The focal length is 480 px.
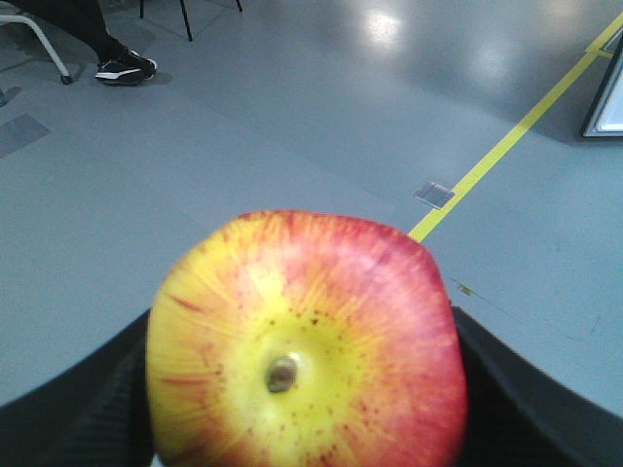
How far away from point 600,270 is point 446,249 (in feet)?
1.55

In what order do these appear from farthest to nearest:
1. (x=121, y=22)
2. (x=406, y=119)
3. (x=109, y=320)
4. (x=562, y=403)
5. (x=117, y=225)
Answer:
(x=121, y=22) > (x=406, y=119) > (x=117, y=225) > (x=109, y=320) > (x=562, y=403)

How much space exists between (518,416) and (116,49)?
8.566ft

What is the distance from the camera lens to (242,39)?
273.6 cm

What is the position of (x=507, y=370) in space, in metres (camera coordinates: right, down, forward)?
(0.037, 0.028, 0.089)

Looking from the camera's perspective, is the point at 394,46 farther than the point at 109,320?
Yes

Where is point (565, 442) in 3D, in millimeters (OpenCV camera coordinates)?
(36, 32, 69)

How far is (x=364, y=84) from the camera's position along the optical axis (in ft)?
7.77

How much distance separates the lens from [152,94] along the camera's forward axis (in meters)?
2.37

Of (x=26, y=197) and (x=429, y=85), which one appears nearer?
(x=26, y=197)

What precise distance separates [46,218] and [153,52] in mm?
1275

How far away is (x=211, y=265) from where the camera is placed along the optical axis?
0.10m

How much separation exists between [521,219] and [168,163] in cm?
137.9

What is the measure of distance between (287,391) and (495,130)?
7.102ft

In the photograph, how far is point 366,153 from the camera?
1.99 m

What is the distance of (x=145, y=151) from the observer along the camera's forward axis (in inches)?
81.05

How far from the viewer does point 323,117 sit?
7.170ft

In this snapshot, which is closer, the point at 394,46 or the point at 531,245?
the point at 531,245

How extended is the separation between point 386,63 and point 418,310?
2570 millimetres

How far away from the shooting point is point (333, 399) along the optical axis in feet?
0.30

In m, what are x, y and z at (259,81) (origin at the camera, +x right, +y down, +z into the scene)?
(-0.254, -0.696, 2.425)

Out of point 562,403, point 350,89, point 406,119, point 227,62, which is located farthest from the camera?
point 227,62

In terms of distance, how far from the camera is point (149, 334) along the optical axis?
97mm
